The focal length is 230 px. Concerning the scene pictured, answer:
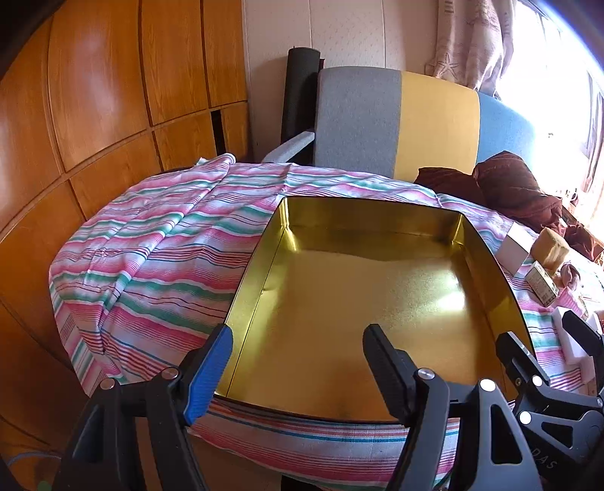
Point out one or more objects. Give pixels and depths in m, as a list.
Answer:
- gold tin [362, 302]: 0.240 m

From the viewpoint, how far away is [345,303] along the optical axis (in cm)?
24.1

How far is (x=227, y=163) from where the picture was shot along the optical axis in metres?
0.57

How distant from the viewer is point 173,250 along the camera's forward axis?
0.32 m

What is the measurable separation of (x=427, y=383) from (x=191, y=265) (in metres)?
0.30

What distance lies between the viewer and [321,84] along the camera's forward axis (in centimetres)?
82.6

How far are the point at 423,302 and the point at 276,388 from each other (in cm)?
18.1

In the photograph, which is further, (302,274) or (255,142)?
(255,142)

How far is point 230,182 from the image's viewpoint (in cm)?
49.9

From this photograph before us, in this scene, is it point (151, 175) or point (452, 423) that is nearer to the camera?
point (452, 423)

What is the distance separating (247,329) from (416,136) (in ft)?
3.28

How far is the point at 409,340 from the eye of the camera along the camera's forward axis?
0.20 m

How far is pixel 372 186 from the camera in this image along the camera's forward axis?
17.44 inches

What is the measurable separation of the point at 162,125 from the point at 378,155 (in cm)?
91.5

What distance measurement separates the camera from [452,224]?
0.29 meters

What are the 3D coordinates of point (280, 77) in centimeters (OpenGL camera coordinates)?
(-9.8, 108.2, -102.3)

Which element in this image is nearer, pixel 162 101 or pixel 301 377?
pixel 301 377

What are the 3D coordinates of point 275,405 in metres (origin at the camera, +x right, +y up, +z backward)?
(-0.018, -0.117, -0.167)
